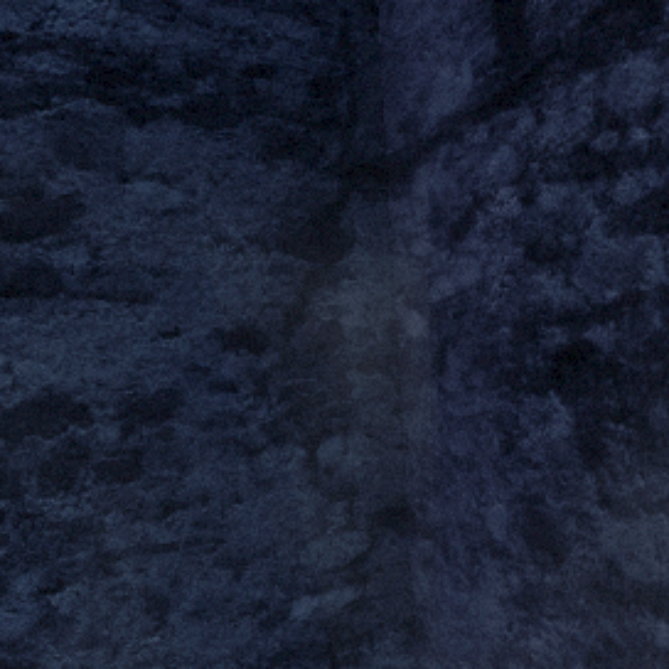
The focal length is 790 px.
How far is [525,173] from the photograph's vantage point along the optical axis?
2.53 m

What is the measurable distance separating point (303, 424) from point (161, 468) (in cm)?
58

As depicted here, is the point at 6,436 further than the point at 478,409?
Yes

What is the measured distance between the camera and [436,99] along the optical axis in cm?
314

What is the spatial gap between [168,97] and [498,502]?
210 cm

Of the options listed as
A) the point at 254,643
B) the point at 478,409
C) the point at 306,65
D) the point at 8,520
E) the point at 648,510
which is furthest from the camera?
the point at 306,65

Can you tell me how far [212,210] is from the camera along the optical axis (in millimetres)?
3402

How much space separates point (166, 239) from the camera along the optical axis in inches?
131

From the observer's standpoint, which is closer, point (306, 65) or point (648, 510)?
point (648, 510)

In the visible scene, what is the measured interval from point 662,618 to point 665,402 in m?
0.57

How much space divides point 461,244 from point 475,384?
54 cm

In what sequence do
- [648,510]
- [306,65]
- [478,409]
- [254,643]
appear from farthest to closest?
[306,65]
[254,643]
[478,409]
[648,510]

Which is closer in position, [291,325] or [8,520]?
[8,520]

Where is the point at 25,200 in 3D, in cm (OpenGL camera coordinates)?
(-110, 51, -319)

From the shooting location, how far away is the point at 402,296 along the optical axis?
11.6ft

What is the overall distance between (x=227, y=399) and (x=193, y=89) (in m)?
1.29

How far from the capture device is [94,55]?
331cm

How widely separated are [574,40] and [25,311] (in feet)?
7.15

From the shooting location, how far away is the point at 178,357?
10.9 feet

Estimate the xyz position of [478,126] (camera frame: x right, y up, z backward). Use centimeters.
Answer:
(54, 77, -282)

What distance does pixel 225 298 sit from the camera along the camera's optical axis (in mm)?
3390

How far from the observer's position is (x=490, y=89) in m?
2.73

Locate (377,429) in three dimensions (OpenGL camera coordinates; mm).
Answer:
(216, -415, -3530)
